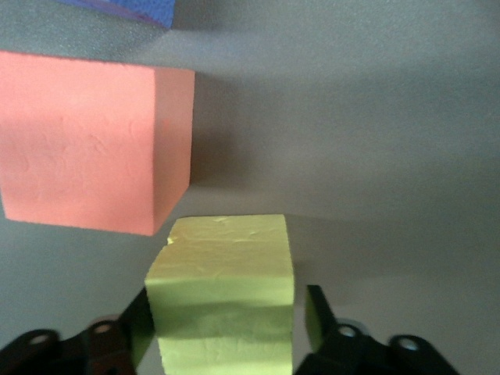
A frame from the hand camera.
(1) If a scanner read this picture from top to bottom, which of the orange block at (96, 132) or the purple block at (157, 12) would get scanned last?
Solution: the orange block
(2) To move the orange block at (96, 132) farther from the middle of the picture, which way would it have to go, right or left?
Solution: left
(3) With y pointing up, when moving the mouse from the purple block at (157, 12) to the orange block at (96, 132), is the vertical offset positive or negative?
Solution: negative
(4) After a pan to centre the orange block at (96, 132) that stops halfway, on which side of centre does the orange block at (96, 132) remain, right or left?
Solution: left
